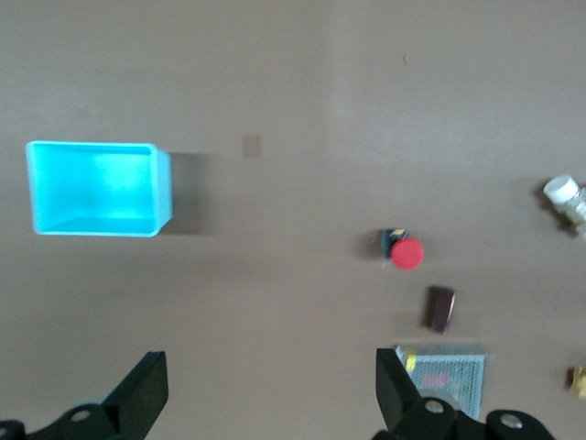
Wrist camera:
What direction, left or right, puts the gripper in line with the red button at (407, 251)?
right
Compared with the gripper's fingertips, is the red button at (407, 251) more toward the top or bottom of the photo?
Top.
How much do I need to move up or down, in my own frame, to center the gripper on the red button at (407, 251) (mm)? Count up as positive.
+7
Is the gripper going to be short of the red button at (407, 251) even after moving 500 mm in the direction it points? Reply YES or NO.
NO.
